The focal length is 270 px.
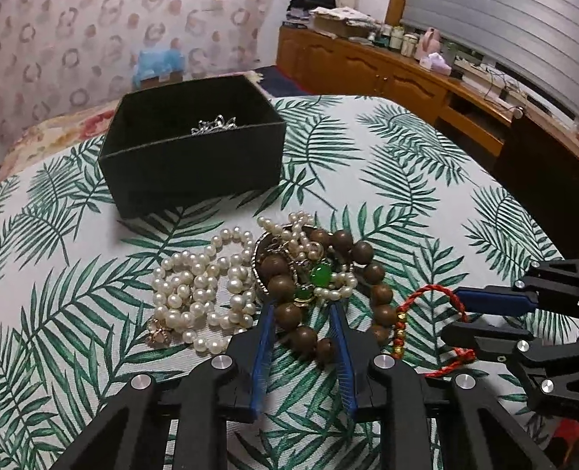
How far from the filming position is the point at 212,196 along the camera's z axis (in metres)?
0.193

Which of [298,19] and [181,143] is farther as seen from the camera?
[298,19]

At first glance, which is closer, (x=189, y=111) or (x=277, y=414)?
(x=277, y=414)

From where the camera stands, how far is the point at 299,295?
0.456ft

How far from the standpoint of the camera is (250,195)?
0.203 metres

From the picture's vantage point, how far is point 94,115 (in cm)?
89.3

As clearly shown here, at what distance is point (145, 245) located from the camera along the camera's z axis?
16.2 centimetres

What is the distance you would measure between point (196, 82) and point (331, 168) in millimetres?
160

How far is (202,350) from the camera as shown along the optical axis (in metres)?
0.122

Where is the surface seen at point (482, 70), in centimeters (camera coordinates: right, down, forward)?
(107.3, -95.3, 102.2)

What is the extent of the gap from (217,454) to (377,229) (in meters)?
0.179

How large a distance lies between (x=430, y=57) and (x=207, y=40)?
1518 mm

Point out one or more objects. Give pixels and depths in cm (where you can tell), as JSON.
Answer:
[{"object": "black open box", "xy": [191, 151], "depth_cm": 15.8}, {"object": "desk", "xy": [413, 156], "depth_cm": 27.9}, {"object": "red braided cord bracelet", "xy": [435, 296]}, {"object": "brown wooden bead bracelet", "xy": [330, 292]}, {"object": "shuttered window", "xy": [518, 16]}, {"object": "wooden sideboard", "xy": [373, 72], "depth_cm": 126.8}]

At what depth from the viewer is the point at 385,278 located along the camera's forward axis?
0.165 m

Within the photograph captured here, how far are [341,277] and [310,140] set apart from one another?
0.563 ft

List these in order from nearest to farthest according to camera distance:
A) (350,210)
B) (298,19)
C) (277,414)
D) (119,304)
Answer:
1. (277,414)
2. (119,304)
3. (350,210)
4. (298,19)

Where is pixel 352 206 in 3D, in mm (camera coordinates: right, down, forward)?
(49, -23, 207)

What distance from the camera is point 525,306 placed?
10.9 centimetres
